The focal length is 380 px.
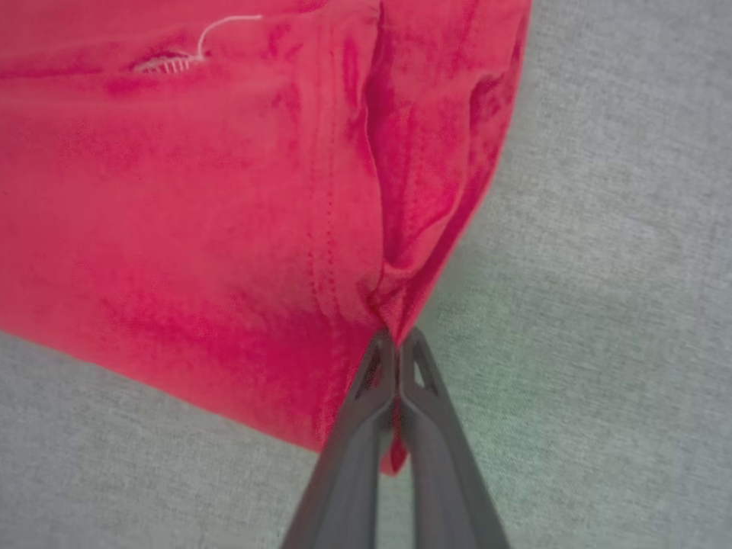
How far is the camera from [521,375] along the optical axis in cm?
12.8

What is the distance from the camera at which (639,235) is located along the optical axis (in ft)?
0.42

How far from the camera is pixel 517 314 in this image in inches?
5.04

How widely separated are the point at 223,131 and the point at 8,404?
131 mm

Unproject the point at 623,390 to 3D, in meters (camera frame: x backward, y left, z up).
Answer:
(-0.127, -0.091, -0.041)

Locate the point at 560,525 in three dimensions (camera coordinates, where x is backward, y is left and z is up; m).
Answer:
(-0.130, -0.070, -0.091)

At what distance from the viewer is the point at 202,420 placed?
5.35 inches

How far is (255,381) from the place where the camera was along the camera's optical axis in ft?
0.43

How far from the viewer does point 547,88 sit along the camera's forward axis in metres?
0.13

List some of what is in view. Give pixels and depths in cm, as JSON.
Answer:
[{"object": "garment", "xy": [168, 191], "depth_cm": 13.0}]

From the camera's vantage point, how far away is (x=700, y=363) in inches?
4.96

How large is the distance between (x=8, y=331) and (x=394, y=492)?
0.493 ft

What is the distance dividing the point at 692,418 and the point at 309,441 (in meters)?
0.14

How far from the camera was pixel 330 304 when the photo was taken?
0.12m

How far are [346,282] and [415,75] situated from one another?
0.07 meters
